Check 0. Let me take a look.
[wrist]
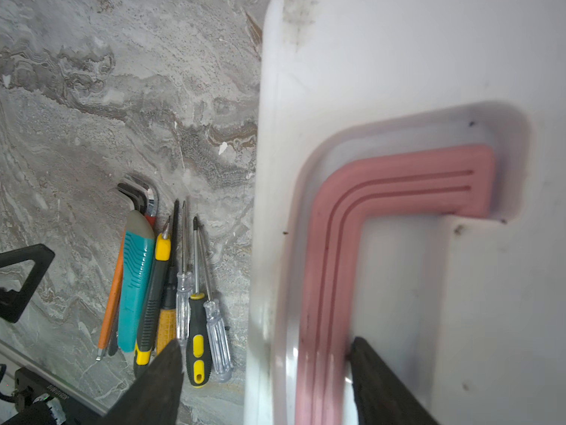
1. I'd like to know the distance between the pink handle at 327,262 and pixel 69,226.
38.0 cm
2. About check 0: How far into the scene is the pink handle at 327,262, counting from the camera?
9.5 cm
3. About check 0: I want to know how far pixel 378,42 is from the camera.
8.2 cm
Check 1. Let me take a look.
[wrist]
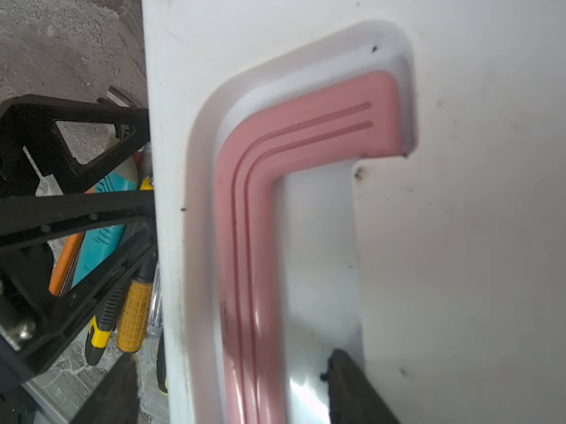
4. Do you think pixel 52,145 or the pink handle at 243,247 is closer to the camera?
the pink handle at 243,247
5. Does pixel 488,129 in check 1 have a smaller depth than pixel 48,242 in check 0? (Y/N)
Y
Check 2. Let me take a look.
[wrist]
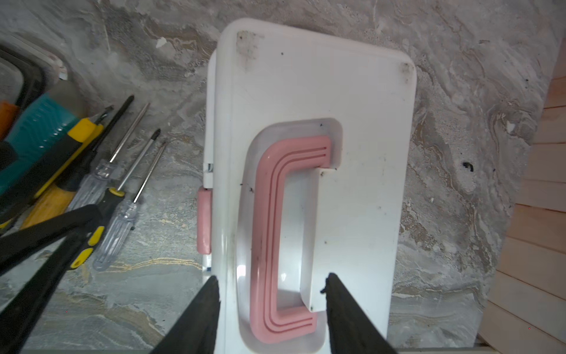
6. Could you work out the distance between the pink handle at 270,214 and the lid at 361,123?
8.2 cm
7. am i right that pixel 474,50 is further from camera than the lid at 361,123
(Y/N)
Y
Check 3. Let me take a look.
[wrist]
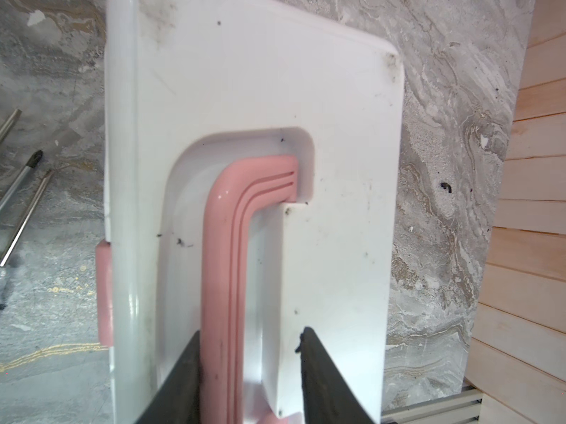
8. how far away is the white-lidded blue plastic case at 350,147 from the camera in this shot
11.6 cm
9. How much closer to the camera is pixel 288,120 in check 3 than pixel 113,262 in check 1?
3.0 cm
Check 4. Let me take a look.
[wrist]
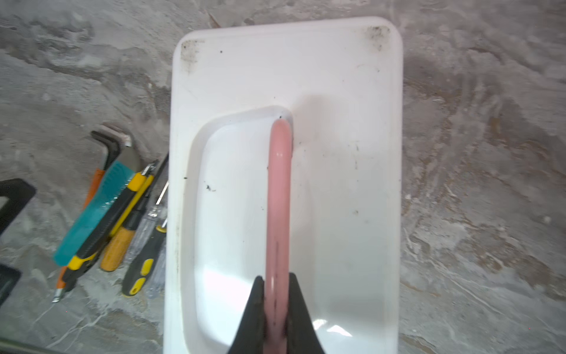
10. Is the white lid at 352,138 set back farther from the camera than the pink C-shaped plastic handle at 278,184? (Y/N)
Y
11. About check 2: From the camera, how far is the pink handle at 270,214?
12.0 cm
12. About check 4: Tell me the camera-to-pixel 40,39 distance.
28.8 cm
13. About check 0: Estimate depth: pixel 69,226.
31.9 cm
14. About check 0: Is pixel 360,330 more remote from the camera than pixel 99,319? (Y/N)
N
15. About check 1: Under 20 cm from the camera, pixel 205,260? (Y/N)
Y
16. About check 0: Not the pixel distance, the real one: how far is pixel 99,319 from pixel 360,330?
36.1 cm
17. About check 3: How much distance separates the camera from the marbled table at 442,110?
36.0 cm
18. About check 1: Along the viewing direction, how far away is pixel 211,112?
9.8 cm
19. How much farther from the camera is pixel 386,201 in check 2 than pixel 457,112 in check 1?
6.3 cm
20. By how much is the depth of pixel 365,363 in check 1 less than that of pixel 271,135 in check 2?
2.9 cm
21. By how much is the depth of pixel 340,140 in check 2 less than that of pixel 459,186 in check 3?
26.8 cm
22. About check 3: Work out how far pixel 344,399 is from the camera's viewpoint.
6.5 cm
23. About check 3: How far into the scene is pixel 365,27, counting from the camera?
28.1 cm
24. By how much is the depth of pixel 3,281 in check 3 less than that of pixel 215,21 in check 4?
12.2 cm
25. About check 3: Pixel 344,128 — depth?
11.3 cm
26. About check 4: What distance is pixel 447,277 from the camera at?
22.1 cm
